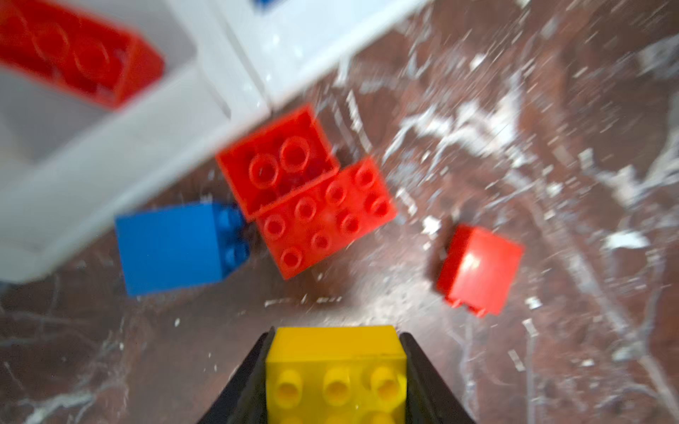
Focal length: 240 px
[request] relative to the blue lego at pixel (182, 248), is the yellow brick at pixel (336, 371) left or right in the picture?
[reply] Right
[request] is the blue lego at pixel (182, 248) narrow enough for a gripper opening of 8 cm?
[reply] Yep
[request] relative to the camera, is the yellow brick at pixel (336, 371) farther or closer than the red lego at pixel (484, 258)?
[reply] Closer
[request] The red lego at pixel (484, 258): which way does the yellow brick at pixel (336, 371) have to move to get there, right or left?
[reply] Right
[request] Which direction on screen, down or up, brings the yellow brick at pixel (336, 371) to the blue lego at pixel (182, 248)?
[reply] Up
